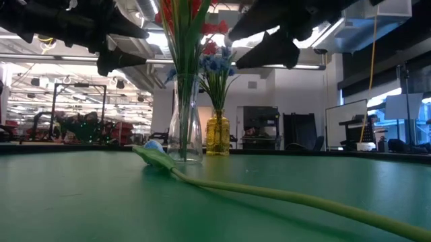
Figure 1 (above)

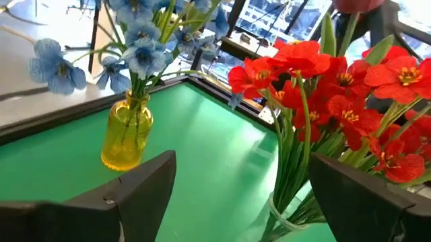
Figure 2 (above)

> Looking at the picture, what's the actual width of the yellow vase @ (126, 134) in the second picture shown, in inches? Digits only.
2.4
